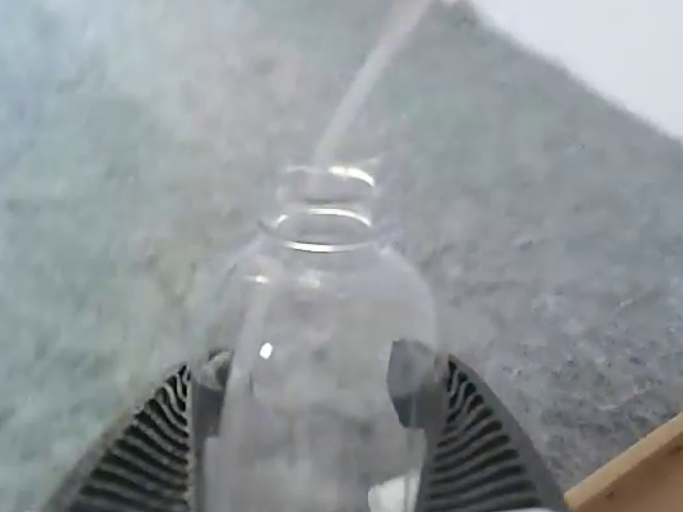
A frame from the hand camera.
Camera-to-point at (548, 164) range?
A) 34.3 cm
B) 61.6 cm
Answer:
A
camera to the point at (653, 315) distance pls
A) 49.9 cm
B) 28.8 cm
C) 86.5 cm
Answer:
B
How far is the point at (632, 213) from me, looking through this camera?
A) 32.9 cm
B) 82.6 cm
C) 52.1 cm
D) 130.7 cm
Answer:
A
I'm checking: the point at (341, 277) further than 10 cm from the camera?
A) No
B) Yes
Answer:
B
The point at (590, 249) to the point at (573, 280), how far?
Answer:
2.6 cm
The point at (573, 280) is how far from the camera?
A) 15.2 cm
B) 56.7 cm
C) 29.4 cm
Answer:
C
